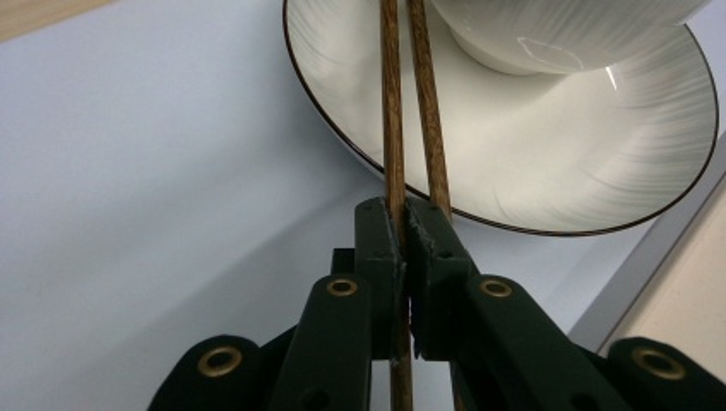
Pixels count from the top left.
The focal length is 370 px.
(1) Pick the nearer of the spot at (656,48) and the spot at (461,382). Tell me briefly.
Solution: The nearer one is the spot at (461,382).
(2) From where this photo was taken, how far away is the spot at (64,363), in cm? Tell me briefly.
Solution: The depth is 11.1 cm.
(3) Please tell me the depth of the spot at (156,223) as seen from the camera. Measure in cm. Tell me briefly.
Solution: It's roughly 13.2 cm from the lens.
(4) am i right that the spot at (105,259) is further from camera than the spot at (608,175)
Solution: No
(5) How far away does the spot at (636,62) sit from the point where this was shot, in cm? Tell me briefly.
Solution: 17.7 cm.
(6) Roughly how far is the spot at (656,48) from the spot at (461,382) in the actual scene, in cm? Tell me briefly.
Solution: 18.9 cm or so.
